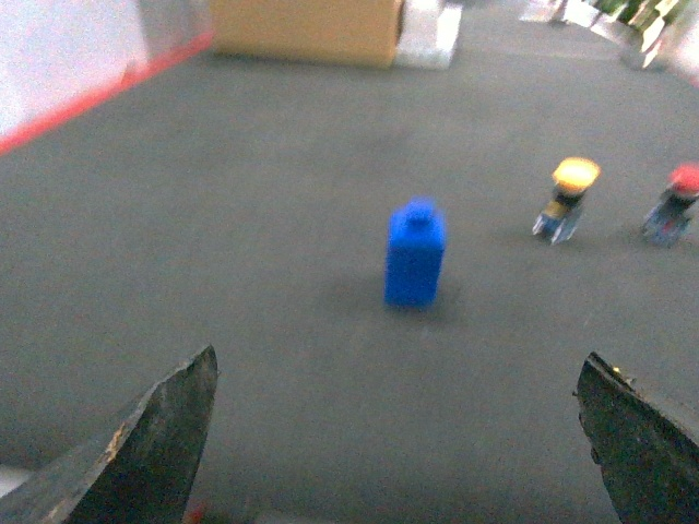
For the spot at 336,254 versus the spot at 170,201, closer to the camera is the spot at 336,254.
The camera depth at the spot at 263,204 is 21.0 inches.
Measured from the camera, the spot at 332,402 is 12.7 inches away.
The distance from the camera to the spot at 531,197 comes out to 22.4 inches.
